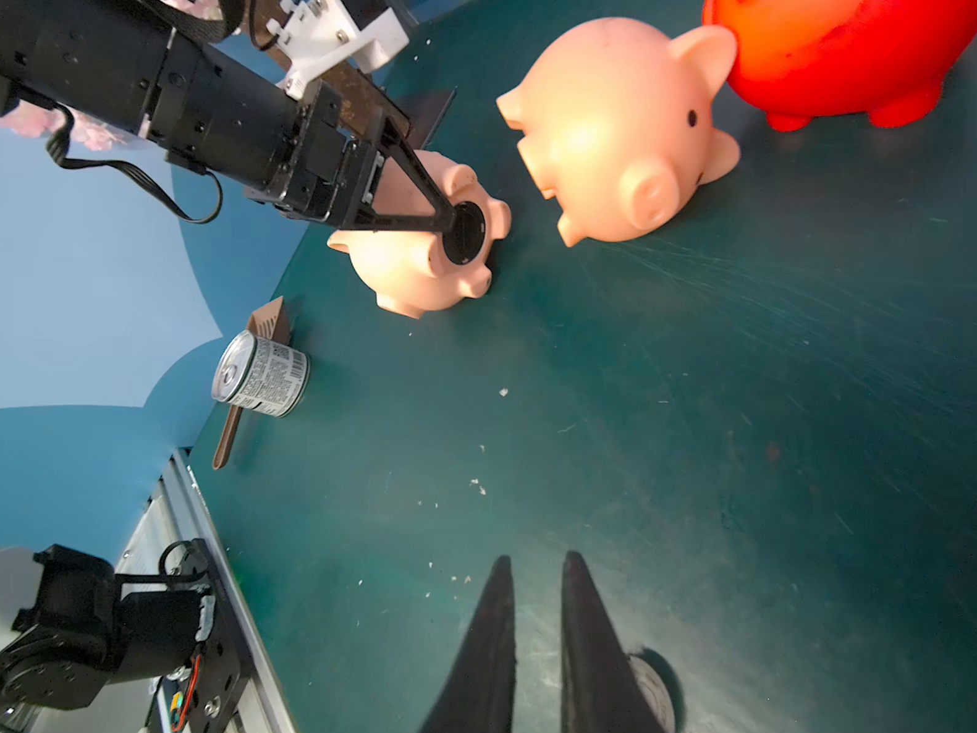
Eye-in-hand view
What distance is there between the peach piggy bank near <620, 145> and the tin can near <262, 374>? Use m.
They're about 0.416 m apart.
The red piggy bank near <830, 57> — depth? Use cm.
Close to 18.9 cm.
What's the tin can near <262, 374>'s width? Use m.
0.096 m
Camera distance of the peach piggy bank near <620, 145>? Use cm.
Approximately 21.2 cm.
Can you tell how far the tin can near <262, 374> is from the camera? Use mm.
Its depth is about 438 mm.
